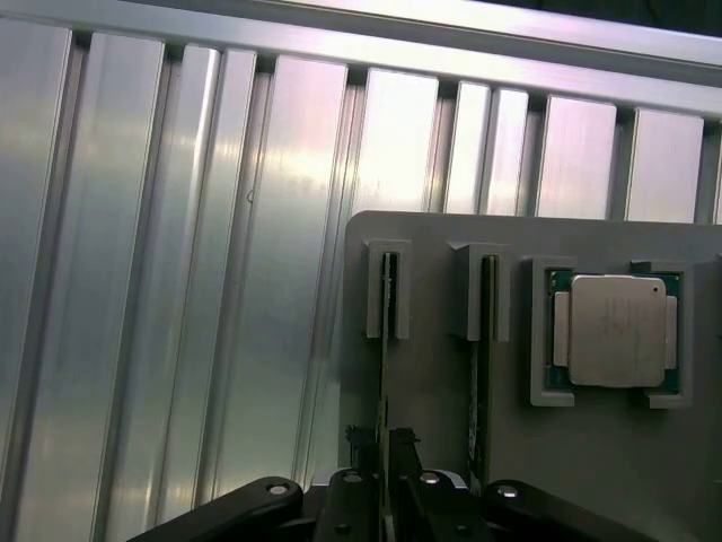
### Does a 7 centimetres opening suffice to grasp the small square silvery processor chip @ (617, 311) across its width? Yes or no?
Yes.

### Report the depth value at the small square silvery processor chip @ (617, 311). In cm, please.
17 centimetres.

